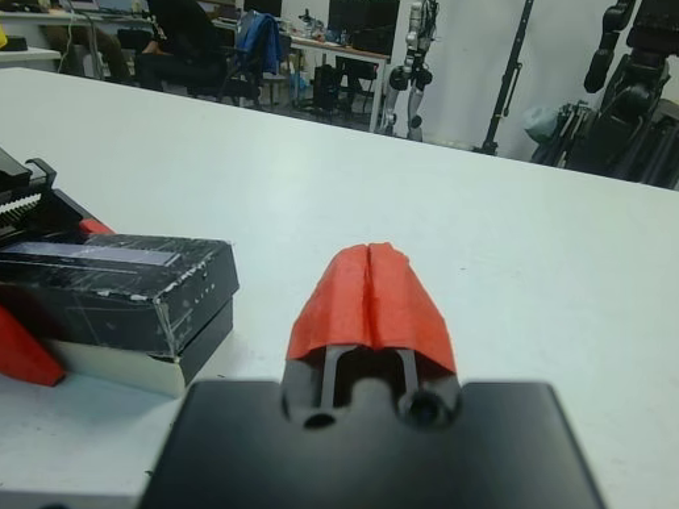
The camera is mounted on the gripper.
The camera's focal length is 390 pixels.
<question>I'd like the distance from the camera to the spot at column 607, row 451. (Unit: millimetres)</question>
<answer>156</answer>
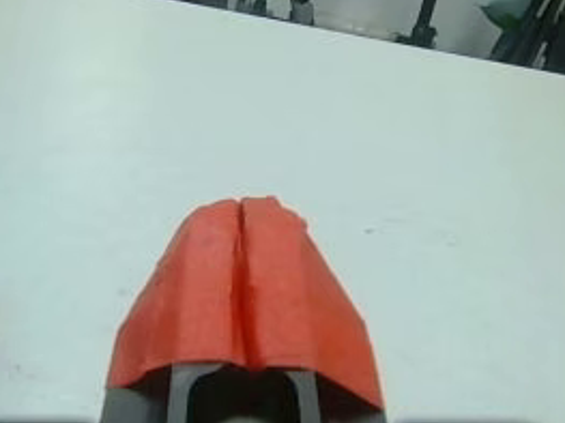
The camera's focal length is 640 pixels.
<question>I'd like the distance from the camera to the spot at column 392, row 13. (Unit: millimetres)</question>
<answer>2703</answer>
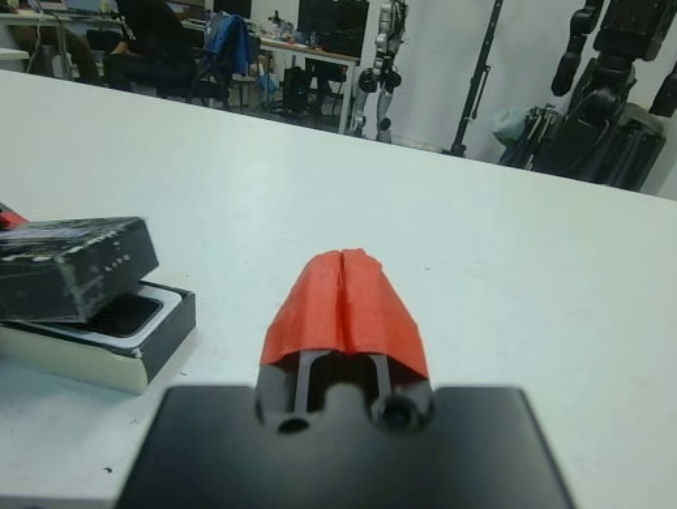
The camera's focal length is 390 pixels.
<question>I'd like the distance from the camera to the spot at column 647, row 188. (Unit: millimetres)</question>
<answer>2125</answer>
